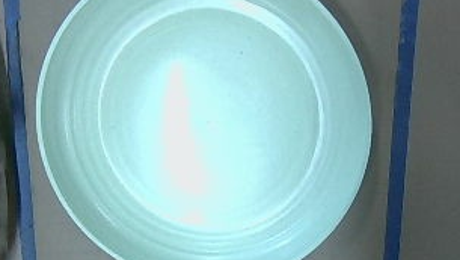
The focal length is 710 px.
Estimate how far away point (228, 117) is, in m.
0.429
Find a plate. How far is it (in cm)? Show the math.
Location: (204, 103)
Edge pixels: (38, 119), (370, 119)
Apparent size = 370 - 38 = 332 px
Real size ≈ 19.6 cm
Distance from the camera = focal length × real size / apparent size = 710 × 19.6 / 332 = 41.9 cm
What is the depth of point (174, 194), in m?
0.442
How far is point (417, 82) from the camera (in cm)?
42.3
